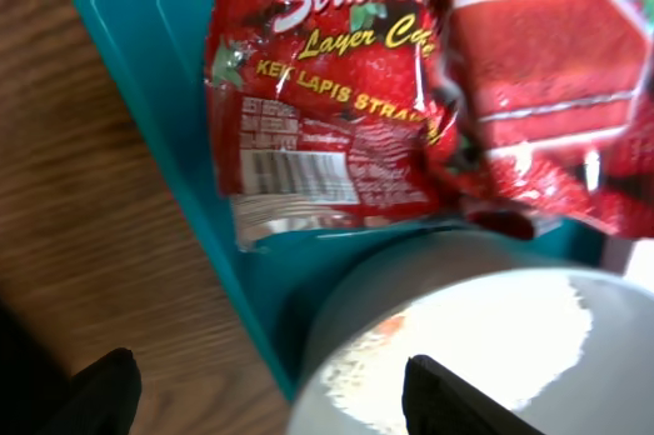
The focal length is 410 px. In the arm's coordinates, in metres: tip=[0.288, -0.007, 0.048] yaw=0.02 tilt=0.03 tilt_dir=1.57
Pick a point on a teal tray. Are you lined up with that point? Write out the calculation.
Teal tray: at (280, 279)
Where the gripper would land: (270, 263)
Offset right in the image ≈ 0.004 m
Offset up in the image ≈ -0.008 m
Image right, in the arm's axes = (cos(yaw), sin(yaw)) = (cos(0.02), sin(0.02)) = (1.000, 0.020)
Image up, in the arm's axes = (-sin(yaw), cos(yaw)) = (-0.020, 1.000)
Move = offset right × image right + offset up × image up = 0.004 × (1.000, 0.020) + (-0.008) × (-0.020, 1.000) = (0.004, -0.008) m
Goal = tip + move = (0.288, -0.007) + (0.004, -0.008) = (0.292, -0.015) m
Distance to move = √(0.004² + (-0.008)²) = 0.009 m
Lined up (within 0.02 m)? 0.009 < 0.02, so yes
